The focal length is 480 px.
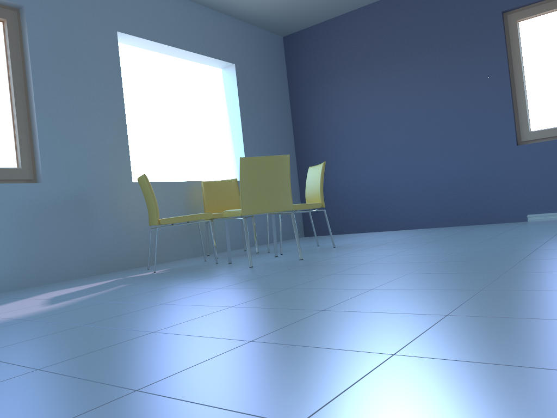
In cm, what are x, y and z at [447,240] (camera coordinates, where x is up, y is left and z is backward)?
(-22, -122, -346)

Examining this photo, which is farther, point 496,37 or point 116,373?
point 496,37

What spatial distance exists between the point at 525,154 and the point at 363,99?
179 cm

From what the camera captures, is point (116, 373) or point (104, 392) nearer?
point (104, 392)

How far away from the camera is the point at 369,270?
7.59 ft

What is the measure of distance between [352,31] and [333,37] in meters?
0.25

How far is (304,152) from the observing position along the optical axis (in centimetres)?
590

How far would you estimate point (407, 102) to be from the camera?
5097 millimetres

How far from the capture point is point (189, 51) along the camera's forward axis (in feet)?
15.4

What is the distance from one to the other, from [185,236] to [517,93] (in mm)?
3363

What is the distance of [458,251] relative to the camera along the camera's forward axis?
2.72m

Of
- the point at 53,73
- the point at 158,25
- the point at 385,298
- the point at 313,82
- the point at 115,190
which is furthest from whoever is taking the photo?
the point at 313,82

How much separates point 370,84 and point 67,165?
10.8 ft

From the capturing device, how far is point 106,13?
3.96 metres

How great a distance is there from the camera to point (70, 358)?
1.26m

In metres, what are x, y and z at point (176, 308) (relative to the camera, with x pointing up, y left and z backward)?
(-0.38, 0.39, -1.83)

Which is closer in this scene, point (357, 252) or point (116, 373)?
point (116, 373)

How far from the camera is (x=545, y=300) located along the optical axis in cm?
134

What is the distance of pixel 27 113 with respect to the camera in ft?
11.3

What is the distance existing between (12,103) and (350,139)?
3439mm

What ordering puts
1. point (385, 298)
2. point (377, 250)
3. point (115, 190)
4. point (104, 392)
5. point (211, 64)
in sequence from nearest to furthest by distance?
1. point (104, 392)
2. point (385, 298)
3. point (377, 250)
4. point (115, 190)
5. point (211, 64)

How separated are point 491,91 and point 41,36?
391 cm

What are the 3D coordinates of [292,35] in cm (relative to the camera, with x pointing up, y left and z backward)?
(213, -17, -591)
